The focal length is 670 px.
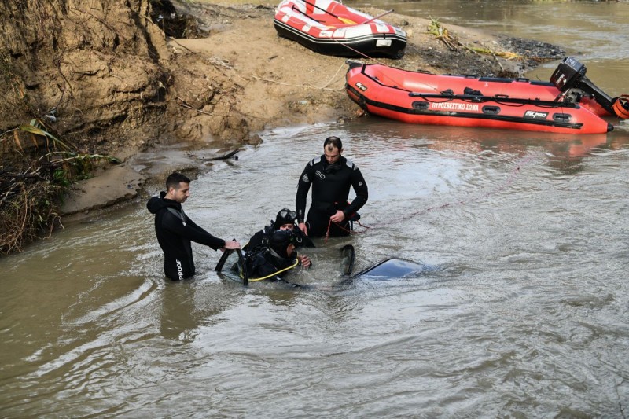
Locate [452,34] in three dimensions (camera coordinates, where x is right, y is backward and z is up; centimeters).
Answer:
(388, -1891, 491)

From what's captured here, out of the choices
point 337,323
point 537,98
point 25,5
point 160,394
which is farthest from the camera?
point 537,98

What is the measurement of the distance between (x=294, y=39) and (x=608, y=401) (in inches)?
508

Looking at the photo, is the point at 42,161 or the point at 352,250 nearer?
the point at 352,250

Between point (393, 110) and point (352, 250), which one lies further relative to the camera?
point (393, 110)

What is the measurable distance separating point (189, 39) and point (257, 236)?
30.6ft

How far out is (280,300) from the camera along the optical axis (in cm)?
607

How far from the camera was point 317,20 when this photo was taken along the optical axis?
16953mm

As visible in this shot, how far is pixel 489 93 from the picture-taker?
1317 cm

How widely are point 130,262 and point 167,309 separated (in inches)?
52.0

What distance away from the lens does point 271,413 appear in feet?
14.6

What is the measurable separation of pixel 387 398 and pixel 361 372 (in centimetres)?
36

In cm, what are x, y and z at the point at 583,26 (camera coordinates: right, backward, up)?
(964, -2411, 657)

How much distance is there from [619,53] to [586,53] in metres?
0.86

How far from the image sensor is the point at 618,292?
5.96m

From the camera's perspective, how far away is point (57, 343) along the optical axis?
540 centimetres

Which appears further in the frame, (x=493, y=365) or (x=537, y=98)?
(x=537, y=98)

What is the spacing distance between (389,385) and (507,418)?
82cm

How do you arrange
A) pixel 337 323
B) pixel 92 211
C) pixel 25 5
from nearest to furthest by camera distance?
pixel 337 323
pixel 92 211
pixel 25 5

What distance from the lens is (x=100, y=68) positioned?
36.4ft

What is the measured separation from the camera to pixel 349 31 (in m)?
15.4

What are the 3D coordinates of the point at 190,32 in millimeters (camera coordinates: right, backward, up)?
(-2850, -15461, 4071)

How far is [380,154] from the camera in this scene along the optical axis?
11.4 m
